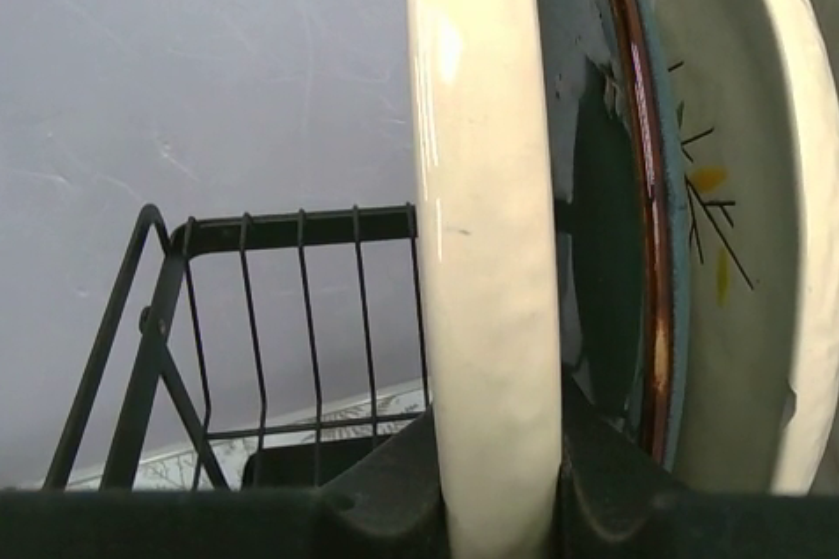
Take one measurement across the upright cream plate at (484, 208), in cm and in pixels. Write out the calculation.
Physical size ≈ 1.5 cm
Edges: (421, 260), (554, 253)
Apparent size = √((554 - 421)² + (260 - 253)²) = 133 px
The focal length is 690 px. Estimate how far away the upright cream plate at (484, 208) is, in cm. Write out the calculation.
Distance = focal length × physical size / apparent size = 690 × 1.5 / 133 = 7.8 cm
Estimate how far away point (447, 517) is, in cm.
7.8
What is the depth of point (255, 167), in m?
0.424
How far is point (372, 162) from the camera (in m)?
0.452
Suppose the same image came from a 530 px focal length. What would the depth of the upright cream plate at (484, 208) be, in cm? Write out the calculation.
Distance = focal length × physical size / apparent size = 530 × 1.5 / 133 = 6.0 cm
